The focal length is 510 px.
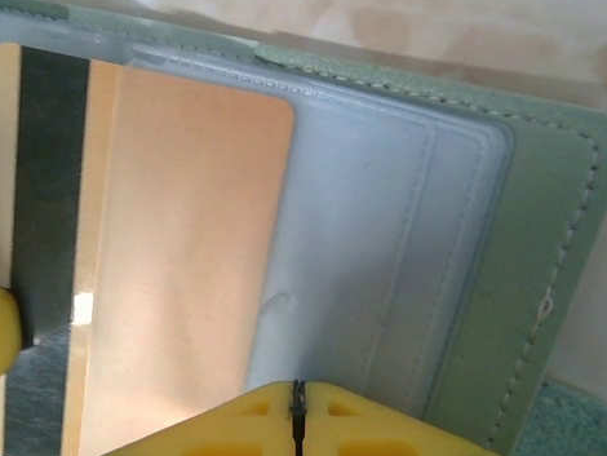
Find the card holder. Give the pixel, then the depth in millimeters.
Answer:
(544, 249), 73 millimeters

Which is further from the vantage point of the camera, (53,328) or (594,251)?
(53,328)

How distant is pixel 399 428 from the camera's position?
73 mm

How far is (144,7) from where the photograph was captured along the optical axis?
0.095m

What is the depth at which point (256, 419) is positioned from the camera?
7.6 centimetres

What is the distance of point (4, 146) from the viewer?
92mm

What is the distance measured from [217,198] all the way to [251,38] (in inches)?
1.13

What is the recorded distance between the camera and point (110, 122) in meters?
0.088

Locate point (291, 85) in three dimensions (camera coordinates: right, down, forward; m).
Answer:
(-0.002, -0.023, 0.082)

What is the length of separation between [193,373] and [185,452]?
0.029 m

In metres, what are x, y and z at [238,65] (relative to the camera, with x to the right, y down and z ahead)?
(-0.011, -0.028, 0.086)

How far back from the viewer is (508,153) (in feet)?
0.235

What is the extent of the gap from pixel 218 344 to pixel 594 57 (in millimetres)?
77

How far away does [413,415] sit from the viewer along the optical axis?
86mm

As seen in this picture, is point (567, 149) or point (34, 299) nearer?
point (567, 149)

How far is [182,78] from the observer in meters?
0.084

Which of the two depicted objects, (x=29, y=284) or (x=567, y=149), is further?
(x=29, y=284)

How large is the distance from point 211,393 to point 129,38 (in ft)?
0.226

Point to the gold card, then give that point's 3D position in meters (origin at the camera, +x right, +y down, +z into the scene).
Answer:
(182, 262), at (-0.022, 0.006, 0.092)
